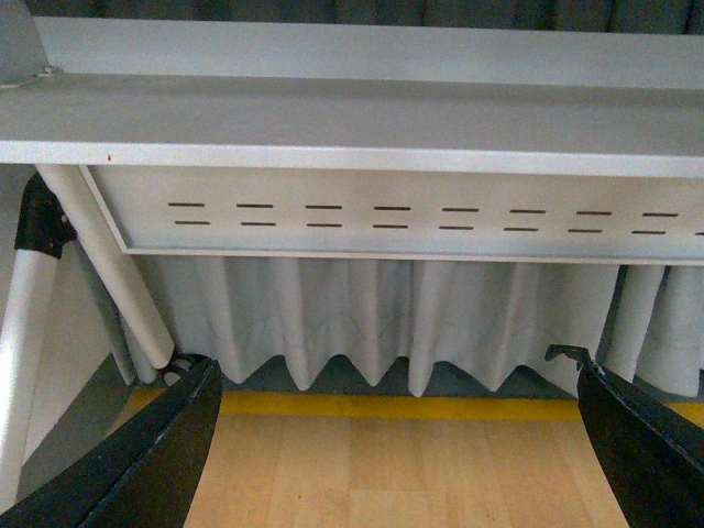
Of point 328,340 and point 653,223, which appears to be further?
point 328,340

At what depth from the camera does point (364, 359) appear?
0.796m

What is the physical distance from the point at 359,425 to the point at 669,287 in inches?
21.83

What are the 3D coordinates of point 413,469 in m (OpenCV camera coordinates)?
(0.101, 0.329, 0.723)

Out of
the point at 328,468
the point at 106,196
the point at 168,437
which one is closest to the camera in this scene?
the point at 168,437

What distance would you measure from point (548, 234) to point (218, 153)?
0.452 m

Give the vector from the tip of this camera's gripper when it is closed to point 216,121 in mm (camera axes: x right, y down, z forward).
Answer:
(-147, -173, 345)

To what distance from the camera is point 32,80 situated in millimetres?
526

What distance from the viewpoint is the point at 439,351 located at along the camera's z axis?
2.730ft

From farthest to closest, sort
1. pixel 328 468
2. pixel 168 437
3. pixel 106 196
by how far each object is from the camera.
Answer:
pixel 328 468 > pixel 106 196 > pixel 168 437

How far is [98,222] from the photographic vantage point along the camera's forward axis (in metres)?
0.567

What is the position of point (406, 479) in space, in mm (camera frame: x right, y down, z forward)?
(89, 338, 708)

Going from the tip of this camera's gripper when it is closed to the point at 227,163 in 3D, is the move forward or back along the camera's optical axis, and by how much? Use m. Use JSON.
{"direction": "forward", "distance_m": 0.286}

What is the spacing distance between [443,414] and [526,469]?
162mm

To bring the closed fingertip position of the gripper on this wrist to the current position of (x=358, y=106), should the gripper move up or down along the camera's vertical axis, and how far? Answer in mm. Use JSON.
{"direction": "up", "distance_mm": 209}

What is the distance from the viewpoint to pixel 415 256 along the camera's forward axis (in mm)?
624

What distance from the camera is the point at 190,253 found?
604mm

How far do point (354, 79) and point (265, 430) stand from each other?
1.951 feet

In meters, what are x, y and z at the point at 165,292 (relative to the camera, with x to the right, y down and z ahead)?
(-0.315, 0.037, 0.740)

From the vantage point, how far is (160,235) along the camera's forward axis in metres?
0.587

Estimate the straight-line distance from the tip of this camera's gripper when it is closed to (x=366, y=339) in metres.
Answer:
0.673

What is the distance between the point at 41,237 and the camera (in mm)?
512

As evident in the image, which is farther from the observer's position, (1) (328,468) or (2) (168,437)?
(1) (328,468)

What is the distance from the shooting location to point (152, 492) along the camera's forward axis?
0.072m

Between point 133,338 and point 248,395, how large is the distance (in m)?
0.234

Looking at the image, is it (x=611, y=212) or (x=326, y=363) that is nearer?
(x=611, y=212)

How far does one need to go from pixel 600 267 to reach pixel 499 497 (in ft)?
1.285
